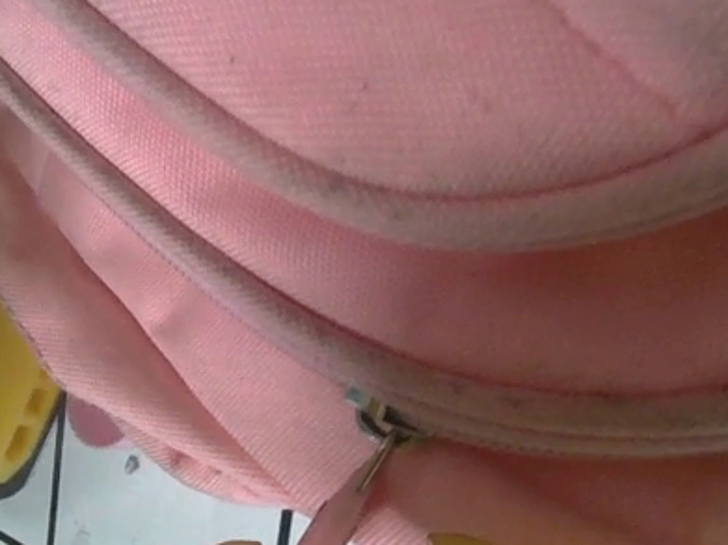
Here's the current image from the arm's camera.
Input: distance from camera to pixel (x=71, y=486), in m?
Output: It's roughly 0.253m from the lens.
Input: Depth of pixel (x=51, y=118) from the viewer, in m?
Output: Approximately 0.119m.
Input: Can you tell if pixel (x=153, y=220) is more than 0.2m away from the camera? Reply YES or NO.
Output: NO
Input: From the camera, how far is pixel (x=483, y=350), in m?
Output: The camera is 0.104m from pixel (x=483, y=350).
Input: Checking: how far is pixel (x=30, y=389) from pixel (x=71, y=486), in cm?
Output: 8.5cm or so.
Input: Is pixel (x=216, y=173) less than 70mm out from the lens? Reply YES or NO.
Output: NO
